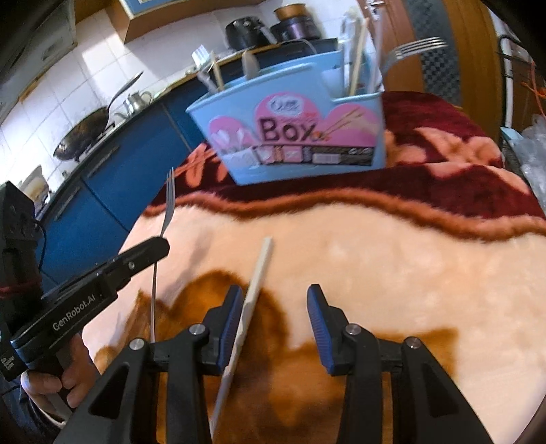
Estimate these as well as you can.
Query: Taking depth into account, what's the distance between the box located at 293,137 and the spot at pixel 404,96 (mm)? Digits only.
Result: 333
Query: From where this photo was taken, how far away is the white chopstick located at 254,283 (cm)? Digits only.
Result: 14.6
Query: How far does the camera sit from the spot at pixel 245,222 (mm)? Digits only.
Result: 199
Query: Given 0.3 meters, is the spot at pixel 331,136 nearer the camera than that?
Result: yes
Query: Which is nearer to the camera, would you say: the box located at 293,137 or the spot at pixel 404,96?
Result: box located at 293,137
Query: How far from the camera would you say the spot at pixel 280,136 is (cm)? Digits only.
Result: 18.1
